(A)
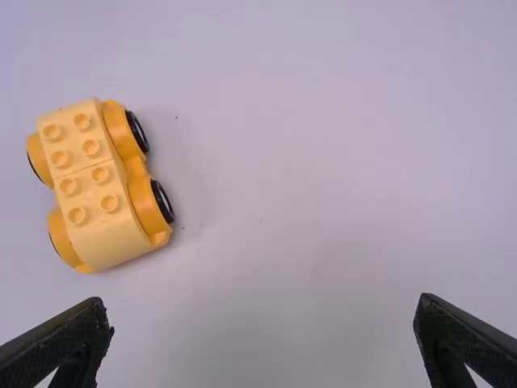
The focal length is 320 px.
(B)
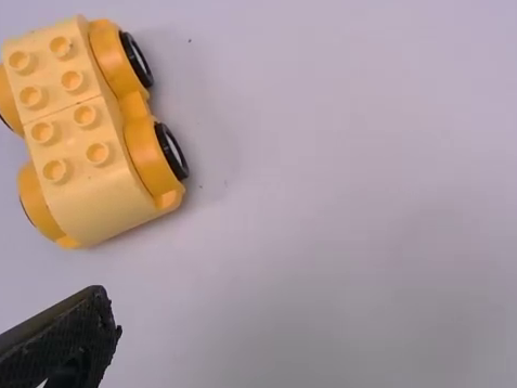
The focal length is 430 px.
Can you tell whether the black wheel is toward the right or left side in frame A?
Left.
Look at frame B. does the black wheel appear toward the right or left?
Left.
